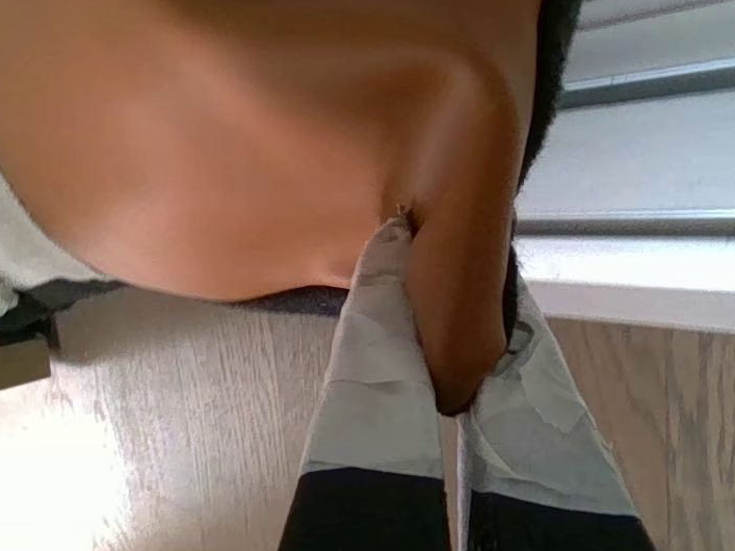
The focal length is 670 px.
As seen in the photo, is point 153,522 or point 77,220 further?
point 153,522

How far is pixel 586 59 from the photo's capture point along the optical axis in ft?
0.72

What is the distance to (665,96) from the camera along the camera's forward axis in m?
0.21

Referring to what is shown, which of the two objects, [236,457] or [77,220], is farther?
[236,457]

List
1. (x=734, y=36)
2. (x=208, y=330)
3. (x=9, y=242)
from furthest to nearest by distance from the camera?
(x=208, y=330) > (x=9, y=242) > (x=734, y=36)

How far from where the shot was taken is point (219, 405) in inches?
20.48

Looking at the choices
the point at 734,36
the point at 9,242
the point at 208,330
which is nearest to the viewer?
the point at 734,36

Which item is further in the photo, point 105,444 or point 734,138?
point 105,444

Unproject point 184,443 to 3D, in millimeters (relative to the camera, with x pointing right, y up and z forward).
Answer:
(-155, -143, 568)

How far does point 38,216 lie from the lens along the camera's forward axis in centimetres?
23.7

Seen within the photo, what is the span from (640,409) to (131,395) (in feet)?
1.55

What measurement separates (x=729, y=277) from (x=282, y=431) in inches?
13.25

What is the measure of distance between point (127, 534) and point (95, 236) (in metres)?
0.56

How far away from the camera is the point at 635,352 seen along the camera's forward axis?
288mm

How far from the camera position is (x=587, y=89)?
0.724 ft

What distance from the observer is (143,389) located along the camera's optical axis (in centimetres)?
60.1

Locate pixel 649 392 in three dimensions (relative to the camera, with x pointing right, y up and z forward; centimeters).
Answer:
(12.3, -5.1, 28.8)

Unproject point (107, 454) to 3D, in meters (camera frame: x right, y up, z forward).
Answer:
(-0.264, -0.183, 0.678)

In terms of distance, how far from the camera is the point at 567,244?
23.5cm

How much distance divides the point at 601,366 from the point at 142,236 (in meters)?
0.21

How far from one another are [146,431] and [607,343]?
0.46 m

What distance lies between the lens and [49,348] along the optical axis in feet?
2.35

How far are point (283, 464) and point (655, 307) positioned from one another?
1.060 feet
